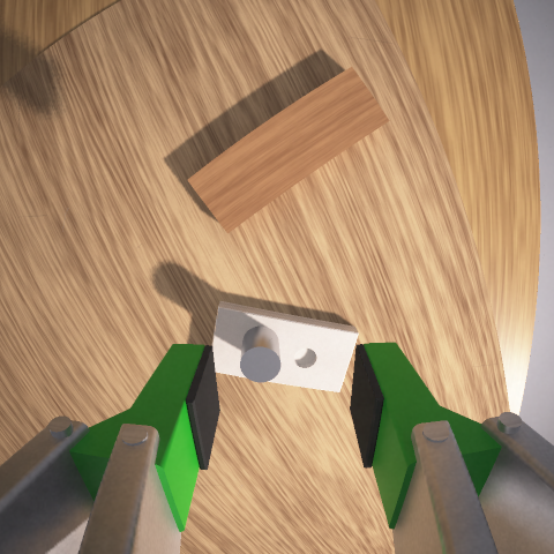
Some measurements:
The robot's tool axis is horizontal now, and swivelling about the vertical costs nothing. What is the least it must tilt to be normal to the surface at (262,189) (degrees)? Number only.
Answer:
90
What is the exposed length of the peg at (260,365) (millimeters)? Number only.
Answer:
22
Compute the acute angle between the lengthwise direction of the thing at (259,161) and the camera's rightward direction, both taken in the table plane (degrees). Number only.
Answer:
36
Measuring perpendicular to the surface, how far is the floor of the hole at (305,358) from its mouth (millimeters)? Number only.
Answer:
4
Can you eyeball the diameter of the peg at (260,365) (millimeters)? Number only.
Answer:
18
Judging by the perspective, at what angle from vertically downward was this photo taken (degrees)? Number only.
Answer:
15
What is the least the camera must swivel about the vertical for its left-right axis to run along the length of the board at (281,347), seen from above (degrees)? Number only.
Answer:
12
